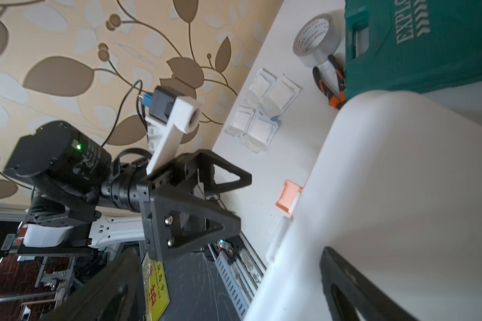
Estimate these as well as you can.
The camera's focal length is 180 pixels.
### I want to know the distance between the gripper fingertips and the green case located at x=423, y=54. [cm]
36.7 cm

